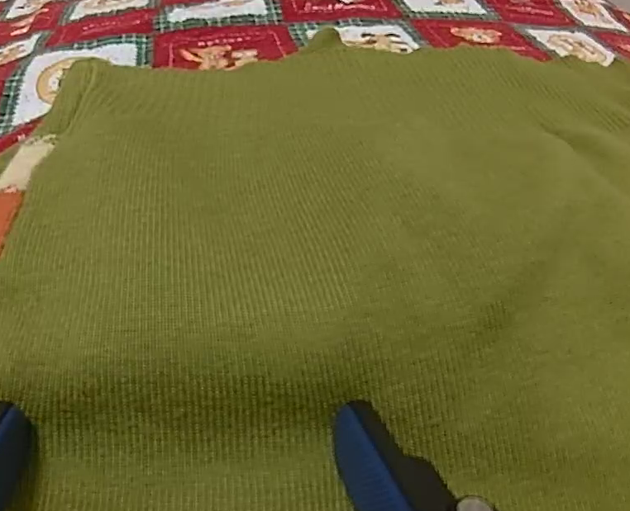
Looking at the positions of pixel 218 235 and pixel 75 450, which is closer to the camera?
pixel 75 450

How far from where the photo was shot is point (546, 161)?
0.19m

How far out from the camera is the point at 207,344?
11.5cm

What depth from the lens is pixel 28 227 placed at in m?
0.14

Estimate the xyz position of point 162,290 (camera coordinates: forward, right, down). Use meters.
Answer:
(0.126, -0.039, 0.009)

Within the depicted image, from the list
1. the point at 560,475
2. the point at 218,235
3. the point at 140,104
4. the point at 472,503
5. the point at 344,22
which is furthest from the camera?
the point at 344,22

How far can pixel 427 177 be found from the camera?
17.3cm

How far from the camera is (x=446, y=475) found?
0.10 metres

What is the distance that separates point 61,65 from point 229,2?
0.15 m

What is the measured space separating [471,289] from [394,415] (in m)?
0.04

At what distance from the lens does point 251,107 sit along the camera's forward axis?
211 millimetres

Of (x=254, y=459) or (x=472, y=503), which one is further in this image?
(x=254, y=459)

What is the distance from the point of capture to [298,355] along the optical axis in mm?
116

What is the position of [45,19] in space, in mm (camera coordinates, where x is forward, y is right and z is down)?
(394, -240, -232)

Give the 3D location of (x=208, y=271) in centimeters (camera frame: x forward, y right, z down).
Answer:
(13.3, -2.8, 0.4)

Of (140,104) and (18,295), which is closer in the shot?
(18,295)

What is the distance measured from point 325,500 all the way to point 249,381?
0.03m

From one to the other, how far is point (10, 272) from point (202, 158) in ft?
0.26

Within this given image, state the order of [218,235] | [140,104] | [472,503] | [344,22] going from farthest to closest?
1. [344,22]
2. [140,104]
3. [218,235]
4. [472,503]

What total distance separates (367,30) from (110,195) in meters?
0.25

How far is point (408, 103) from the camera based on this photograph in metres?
0.22

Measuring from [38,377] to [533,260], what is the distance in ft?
0.47

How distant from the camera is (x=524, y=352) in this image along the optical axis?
12.4 centimetres
